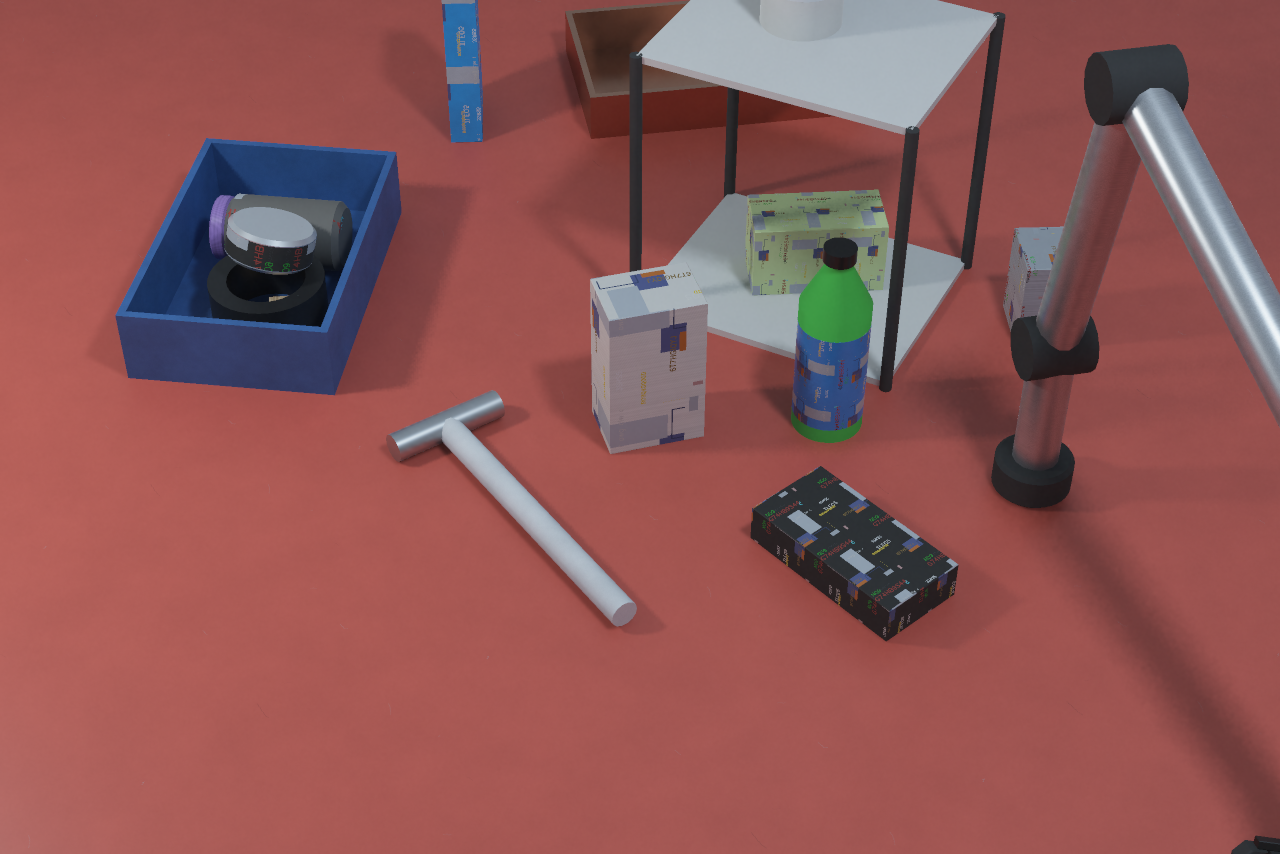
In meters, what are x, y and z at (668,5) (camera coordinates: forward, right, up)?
(2.382, 0.033, 0.487)

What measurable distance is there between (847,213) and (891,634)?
0.494 meters

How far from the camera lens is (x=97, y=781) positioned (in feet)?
5.209

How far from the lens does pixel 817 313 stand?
1.800 m

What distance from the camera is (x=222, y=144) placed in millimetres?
2122

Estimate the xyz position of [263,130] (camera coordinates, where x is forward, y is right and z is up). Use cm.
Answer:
(227.7, -41.6, 32.7)

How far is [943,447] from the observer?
1883 millimetres

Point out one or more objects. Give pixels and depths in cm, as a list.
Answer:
- box (854,552): 172.7 cm
- hammer (511,495): 179.7 cm

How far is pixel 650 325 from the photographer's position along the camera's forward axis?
1789 millimetres

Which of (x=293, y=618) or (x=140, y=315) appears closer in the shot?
(x=293, y=618)

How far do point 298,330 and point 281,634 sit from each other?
1.047 ft

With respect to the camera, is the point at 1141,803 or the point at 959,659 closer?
the point at 1141,803

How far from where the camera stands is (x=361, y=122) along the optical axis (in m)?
2.290

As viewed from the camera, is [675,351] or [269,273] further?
[269,273]

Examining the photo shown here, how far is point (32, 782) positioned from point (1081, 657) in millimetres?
840

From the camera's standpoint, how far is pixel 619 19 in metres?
2.383

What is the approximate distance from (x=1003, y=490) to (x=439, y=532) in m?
0.498

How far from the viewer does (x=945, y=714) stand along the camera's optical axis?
164.1cm
